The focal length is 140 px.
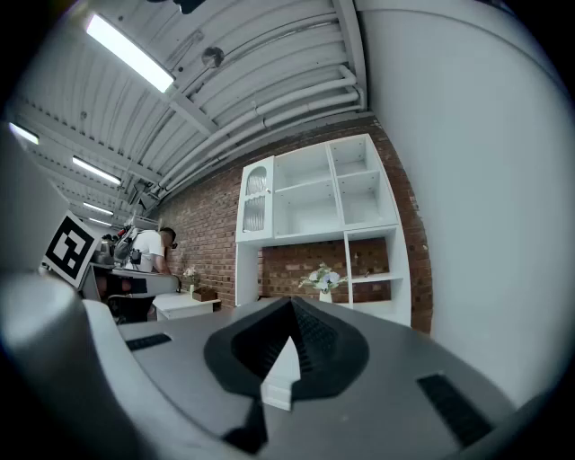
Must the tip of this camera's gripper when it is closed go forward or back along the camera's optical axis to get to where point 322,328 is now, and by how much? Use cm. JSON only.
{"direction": "back", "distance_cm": 4.2}

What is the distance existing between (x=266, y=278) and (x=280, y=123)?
5.235 feet

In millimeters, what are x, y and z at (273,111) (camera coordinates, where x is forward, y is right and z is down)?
(1212, -189, -1312)

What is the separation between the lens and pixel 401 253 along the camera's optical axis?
1.769 feet

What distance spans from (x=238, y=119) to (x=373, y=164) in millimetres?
1354

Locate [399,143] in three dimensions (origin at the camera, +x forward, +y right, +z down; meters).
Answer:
(0.815, 0.887, -0.712)

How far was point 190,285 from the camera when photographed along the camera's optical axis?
1472 mm

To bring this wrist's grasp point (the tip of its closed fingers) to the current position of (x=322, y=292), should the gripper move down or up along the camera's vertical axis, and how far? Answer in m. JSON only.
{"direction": "down", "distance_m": 0.293}

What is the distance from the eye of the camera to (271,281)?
3.498 ft

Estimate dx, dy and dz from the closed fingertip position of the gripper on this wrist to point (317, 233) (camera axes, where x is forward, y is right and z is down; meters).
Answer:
(0.606, 0.150, -0.038)

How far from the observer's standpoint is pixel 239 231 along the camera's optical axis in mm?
903

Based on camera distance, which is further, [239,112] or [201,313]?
[239,112]

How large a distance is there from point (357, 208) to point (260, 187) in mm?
695

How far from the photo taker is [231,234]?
1.36 m

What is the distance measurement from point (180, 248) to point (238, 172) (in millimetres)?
1475

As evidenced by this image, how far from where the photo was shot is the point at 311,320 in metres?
0.07

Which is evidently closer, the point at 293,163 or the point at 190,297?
the point at 293,163

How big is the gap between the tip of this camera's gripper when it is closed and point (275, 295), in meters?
1.04

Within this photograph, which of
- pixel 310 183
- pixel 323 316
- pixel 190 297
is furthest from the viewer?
pixel 190 297

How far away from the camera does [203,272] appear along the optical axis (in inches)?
55.52

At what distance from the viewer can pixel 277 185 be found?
0.94 m

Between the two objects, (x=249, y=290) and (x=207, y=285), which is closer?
(x=249, y=290)

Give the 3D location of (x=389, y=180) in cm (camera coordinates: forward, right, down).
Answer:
(89.0, 77.4, -39.4)

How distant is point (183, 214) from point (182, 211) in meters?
0.09

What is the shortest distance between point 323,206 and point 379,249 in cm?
49.8

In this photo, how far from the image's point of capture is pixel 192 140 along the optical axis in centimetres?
156.9

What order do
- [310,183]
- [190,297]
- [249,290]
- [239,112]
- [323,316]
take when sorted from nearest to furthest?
[323,316]
[310,183]
[249,290]
[190,297]
[239,112]
